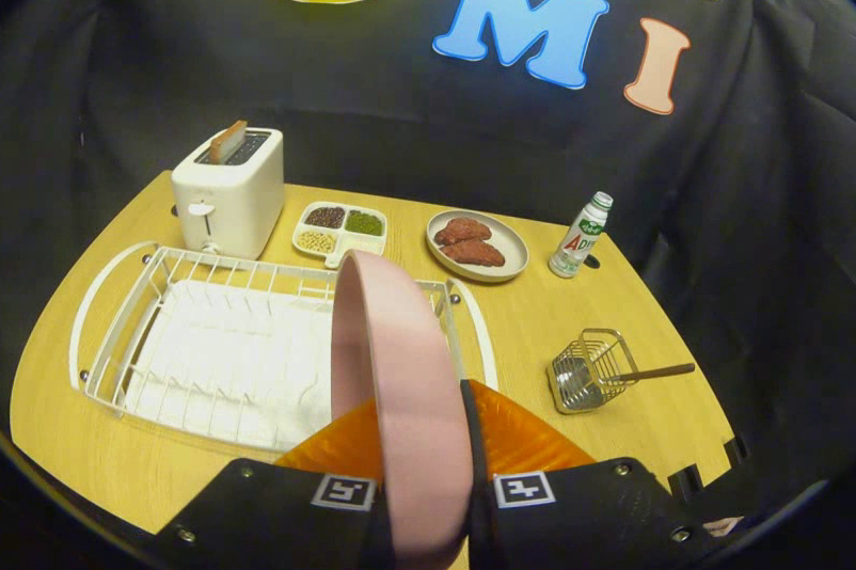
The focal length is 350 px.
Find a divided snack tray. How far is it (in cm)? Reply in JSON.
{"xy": [341, 232], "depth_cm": 58.8}
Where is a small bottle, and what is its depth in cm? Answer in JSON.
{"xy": [582, 235], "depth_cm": 59.2}
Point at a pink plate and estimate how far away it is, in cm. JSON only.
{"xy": [397, 384], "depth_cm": 8.7}
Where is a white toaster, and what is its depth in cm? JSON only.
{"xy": [228, 192], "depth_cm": 37.8}
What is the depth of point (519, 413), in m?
0.10
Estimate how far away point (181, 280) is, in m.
0.40
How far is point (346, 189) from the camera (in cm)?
77.2
